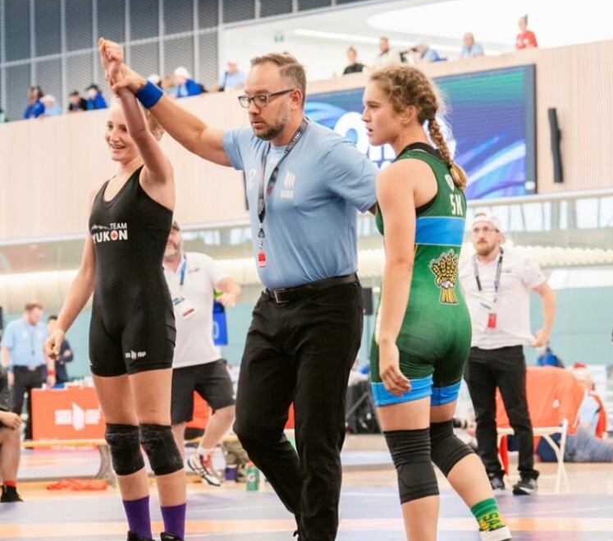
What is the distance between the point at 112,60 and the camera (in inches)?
188

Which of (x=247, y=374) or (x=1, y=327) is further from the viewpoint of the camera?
(x=1, y=327)

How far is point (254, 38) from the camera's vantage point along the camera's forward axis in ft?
88.5

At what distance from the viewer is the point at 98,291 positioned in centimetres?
535

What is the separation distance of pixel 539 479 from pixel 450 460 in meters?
7.61

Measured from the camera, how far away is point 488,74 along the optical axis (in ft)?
60.4

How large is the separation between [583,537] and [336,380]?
205 centimetres

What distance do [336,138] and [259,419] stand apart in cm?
108

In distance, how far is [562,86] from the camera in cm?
1818

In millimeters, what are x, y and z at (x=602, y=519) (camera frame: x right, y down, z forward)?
(1626, 1365, 7409)

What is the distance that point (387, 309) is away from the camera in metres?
4.27

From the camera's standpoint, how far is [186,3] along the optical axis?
27.7 m

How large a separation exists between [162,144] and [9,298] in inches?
194

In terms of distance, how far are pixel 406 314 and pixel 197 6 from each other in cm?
2383

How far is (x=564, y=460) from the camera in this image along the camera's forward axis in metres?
14.9

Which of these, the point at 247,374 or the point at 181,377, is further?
the point at 181,377

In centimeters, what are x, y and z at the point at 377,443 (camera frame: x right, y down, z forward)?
(97, 235, 1832)

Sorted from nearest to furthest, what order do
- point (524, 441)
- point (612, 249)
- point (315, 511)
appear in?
point (315, 511), point (524, 441), point (612, 249)

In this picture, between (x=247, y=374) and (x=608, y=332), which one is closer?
(x=247, y=374)

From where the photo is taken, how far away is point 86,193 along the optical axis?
23.3 meters

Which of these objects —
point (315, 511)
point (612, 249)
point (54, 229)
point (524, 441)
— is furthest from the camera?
point (54, 229)

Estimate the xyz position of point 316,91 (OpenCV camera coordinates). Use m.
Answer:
(0.15, -2.69, 20.35)

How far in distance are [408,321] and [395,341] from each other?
0.53ft
